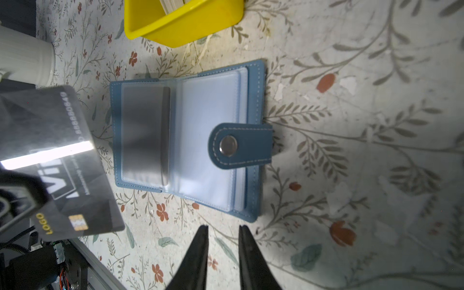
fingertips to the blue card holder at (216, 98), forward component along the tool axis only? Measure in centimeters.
Looking down the gripper's axis, the fingertips are behind the blue card holder at (216, 98) by 6.1 cm.
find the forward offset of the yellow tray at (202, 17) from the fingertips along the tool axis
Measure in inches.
The forward distance from the fingertips along the approach axis to the yellow tray at (202, 17) is 2.7 in.
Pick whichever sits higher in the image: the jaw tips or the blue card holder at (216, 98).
In the image, the blue card holder at (216, 98) appears higher than the jaw tips.
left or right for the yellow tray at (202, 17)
Compared with the jaws, the yellow tray at (202, 17) is off to the left.
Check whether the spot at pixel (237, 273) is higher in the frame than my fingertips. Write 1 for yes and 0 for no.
0.
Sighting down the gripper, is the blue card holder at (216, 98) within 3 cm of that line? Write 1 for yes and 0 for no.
0
